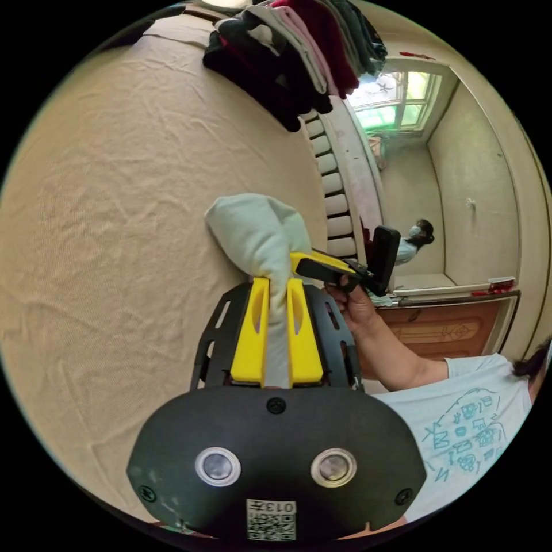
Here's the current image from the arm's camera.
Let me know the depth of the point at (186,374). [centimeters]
12.2 centimeters
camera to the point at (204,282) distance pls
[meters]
0.151 meters
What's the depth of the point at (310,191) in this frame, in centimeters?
41.5 centimeters
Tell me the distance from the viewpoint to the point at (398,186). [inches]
76.9 inches
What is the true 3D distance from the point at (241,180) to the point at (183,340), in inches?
8.3 inches
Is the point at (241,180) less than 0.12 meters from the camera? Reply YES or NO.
NO
